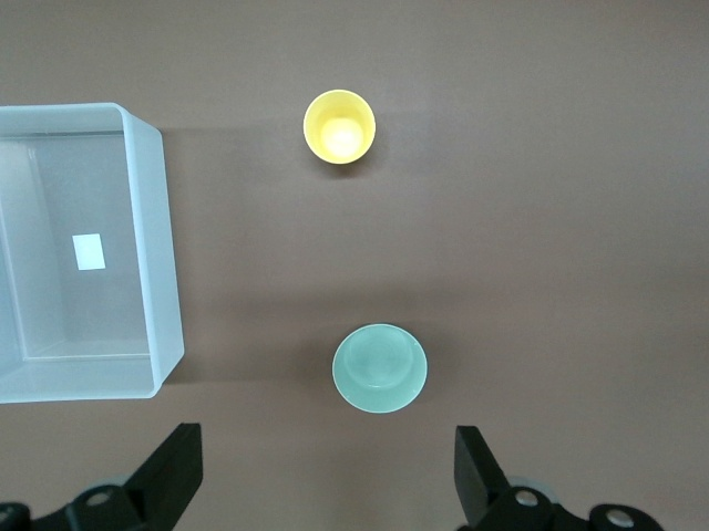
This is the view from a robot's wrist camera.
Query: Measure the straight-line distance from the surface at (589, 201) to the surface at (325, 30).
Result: 40.0 cm
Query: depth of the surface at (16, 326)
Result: 57.0 cm
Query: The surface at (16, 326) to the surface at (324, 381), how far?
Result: 41.9 cm
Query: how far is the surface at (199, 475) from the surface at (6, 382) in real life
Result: 53.0 cm
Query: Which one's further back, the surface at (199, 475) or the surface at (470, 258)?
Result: The surface at (470, 258)
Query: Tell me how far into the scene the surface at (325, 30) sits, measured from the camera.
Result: 51.9 cm
